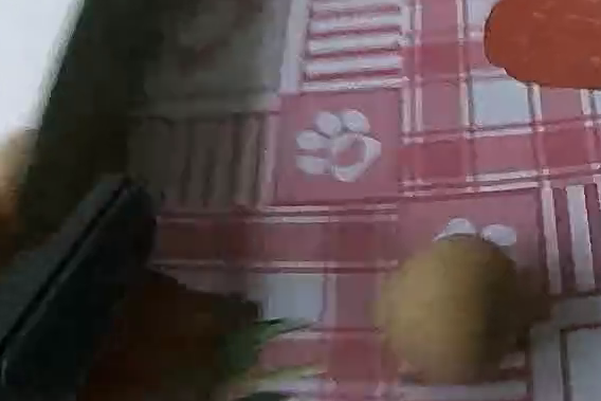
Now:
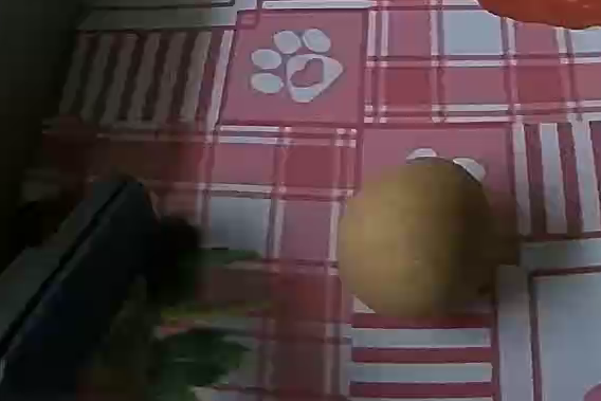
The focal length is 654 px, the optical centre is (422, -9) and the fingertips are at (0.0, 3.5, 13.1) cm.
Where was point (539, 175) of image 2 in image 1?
[567, 237]
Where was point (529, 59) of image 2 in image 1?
[555, 124]
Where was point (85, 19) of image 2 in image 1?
[139, 112]
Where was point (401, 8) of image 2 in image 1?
[432, 83]
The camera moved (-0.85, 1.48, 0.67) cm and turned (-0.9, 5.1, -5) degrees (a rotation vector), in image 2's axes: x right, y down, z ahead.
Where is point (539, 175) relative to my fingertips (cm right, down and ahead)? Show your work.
Same point in image 1: (567, 237)
Lens distortion: too large to triangulate
Depth by eye: about 12.0 cm
Right of the camera = (x - centre x) * depth / focal length = (539 - 422) * 12.0 / 654 = 2.1 cm
Down from the camera = (y - centre y) * depth / focal length = (175 - (-9)) * 12.0 / 654 = 3.4 cm
From the fingertips = (right, down, depth) - fingertips = (2.1, 3.4, 12.0) - (0.0, 3.5, 13.1) = (2.1, -0.1, -1.1) cm
Between the fingers? maybe
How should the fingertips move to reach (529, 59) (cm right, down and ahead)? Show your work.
Same point in image 1: (555, 124)
Lens distortion: small
Corrected for the turn = (555, 124) rotated by (0.9, -5.1, 5) degrees = (484, 120)
Shift in y = 120 - 59 = 61 px
Pixels from centre = 120 - (-9) = 129 px
Depth = (focal length * move down - pixels from centre * move ahead) / shift = (654 * 1.48 - 129 * 0.67) / 61 = (967.92 - 86.43) / 61 = 881.49 / 61 = 14.5 cm
Right of the camera = (x - centre x) * depth / focal length = (529 - 422) * 14.5 / 654 = 2.4 cm
Down from the camera = (y - centre y) * depth / focal length = (59 - (-9)) * 14.5 / 654 = 1.5 cm
From the fingertips = (right, down, depth) - fingertips = (2.4, 1.5, 14.5) - (0.0, 3.5, 13.1) = (2.4, -2.0, 1.4) cm
Between the fingers? no
